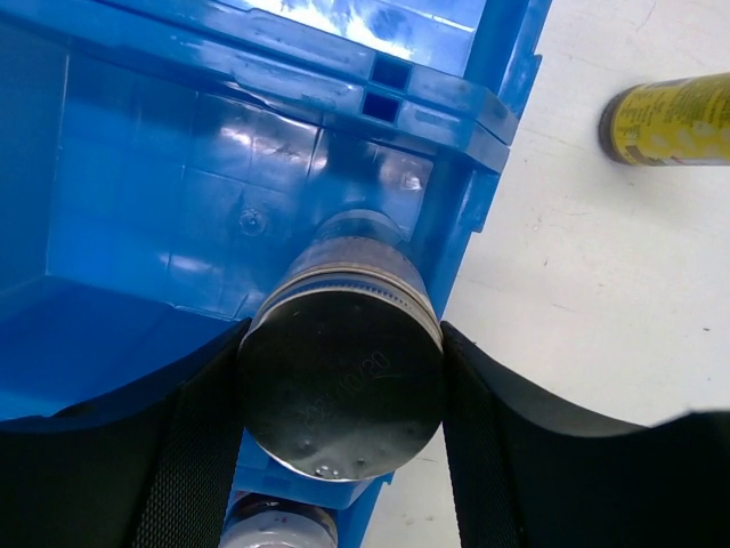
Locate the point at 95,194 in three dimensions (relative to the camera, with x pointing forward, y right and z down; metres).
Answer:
(0.250, -0.152, -0.049)

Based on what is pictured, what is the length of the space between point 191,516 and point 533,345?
0.250m

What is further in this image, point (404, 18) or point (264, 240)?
point (264, 240)

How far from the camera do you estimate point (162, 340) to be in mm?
234

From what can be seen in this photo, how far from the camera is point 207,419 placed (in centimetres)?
10.3

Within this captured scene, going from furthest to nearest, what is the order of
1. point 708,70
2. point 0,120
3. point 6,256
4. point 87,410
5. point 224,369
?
point 708,70, point 6,256, point 0,120, point 224,369, point 87,410

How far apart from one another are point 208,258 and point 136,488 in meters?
0.206

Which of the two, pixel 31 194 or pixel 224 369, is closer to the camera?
pixel 224 369

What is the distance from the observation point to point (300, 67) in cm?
13.9

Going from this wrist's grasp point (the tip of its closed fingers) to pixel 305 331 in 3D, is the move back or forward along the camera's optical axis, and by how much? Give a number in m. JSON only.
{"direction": "back", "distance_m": 0.038}

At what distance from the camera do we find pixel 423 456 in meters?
0.316

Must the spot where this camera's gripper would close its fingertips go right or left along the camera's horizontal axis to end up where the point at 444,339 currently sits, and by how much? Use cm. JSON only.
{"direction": "right", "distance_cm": 3.0}

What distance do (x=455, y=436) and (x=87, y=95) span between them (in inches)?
9.84

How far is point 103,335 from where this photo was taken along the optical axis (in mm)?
223

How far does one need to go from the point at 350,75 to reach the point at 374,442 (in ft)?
0.362

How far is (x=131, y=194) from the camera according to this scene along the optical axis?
0.824ft

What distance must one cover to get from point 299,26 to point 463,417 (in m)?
0.122

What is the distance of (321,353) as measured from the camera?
11.3cm

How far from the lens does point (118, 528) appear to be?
2.79 inches

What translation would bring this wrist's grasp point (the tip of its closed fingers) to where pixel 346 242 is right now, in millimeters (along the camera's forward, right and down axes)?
(0, 0, -29)

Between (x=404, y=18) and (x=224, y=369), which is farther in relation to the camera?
(x=404, y=18)

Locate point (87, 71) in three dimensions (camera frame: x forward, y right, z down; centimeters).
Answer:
(23.0, -14.5, -10.9)

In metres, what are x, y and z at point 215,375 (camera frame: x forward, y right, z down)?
(0.107, -0.036, 0.023)

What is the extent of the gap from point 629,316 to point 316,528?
0.234m

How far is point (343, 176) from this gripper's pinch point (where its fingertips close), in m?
0.130

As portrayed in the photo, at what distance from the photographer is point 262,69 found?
0.139 metres

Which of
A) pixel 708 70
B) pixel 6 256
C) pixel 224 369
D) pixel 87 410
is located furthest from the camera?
pixel 708 70
